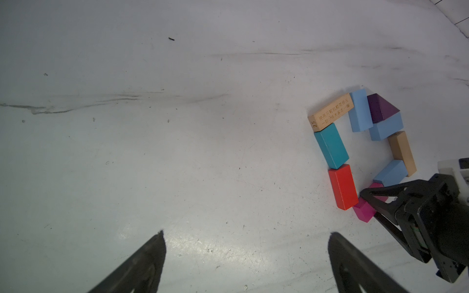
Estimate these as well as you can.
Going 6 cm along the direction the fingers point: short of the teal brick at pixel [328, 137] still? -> Yes.
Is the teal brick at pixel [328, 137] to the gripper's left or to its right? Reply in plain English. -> Compared with the jaws, the teal brick at pixel [328, 137] is off to the right.
